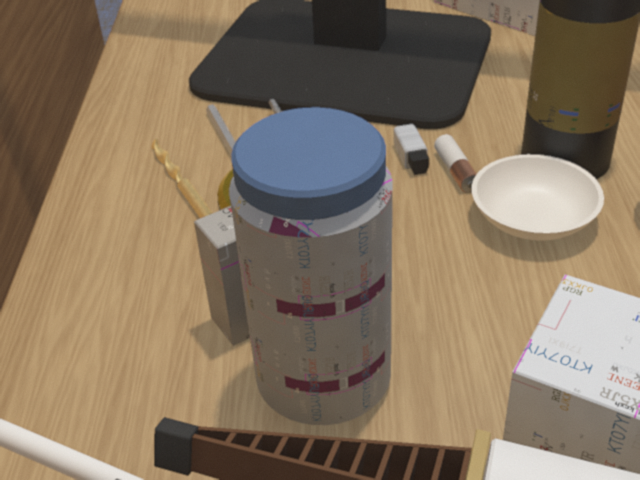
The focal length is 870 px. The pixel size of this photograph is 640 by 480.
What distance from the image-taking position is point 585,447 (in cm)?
38.0

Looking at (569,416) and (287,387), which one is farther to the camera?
(287,387)

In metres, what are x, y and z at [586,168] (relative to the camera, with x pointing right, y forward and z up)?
(0.174, 0.570, 0.047)

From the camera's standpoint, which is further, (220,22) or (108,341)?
(220,22)

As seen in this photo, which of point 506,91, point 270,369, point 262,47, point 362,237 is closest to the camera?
point 362,237

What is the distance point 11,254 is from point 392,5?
0.47 meters

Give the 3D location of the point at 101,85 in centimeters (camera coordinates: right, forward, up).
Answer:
(-17.7, 70.7, 12.5)

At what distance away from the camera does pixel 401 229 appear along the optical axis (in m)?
0.55

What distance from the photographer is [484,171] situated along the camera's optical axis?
1.827ft

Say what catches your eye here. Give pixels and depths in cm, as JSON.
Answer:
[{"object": "jar", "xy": [315, 261], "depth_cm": 36.0}, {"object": "battery", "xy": [455, 162], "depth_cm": 58.0}]

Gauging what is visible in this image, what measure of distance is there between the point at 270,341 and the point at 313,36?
1.299ft

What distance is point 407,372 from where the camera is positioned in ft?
1.51

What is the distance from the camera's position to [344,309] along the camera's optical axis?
14.99 inches

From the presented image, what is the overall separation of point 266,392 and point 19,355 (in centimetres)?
14.8

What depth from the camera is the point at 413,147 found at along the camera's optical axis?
1.939 feet

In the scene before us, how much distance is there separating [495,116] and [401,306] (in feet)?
0.69

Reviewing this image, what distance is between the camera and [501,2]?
74.0 centimetres

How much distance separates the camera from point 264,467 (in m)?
0.32
